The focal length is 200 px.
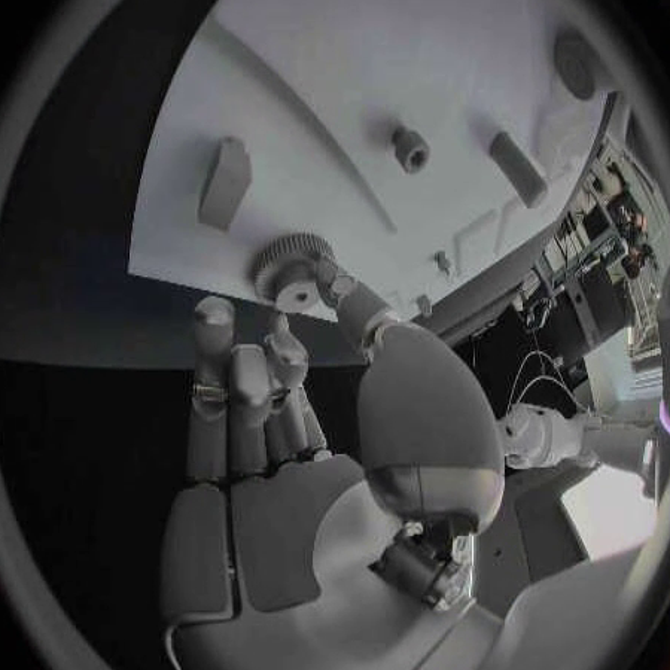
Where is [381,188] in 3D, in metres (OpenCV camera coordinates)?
(0.024, -0.060, 0.091)

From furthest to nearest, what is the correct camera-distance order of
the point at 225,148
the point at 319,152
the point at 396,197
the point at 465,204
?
the point at 465,204
the point at 396,197
the point at 319,152
the point at 225,148

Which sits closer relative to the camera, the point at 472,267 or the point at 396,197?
the point at 396,197

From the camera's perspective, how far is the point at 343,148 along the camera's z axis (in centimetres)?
6.8

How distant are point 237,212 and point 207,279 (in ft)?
0.155

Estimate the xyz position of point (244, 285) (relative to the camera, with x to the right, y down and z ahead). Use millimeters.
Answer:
(-65, -29, 134)

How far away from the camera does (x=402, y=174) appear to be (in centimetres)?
8.8

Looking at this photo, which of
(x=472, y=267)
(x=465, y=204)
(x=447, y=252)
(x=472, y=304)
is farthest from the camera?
(x=472, y=304)

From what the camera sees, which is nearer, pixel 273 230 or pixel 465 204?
pixel 273 230

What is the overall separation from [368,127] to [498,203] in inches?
6.54

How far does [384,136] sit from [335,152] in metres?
0.025

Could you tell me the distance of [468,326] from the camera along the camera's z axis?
99.6cm

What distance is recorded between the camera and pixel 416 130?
2.67 inches

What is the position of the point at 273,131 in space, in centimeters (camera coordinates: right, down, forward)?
(-2.5, -6.7, 6.4)

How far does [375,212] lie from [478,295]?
0.470 metres

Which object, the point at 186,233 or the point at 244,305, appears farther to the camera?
the point at 244,305

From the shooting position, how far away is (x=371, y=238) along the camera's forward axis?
0.474 feet

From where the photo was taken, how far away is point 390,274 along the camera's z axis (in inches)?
7.89

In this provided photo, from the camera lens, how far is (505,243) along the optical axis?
21.2 centimetres

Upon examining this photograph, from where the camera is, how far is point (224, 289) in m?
0.128

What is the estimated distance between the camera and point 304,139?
7.1 centimetres

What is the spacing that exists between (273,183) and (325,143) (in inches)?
1.14

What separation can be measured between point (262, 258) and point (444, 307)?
0.404m
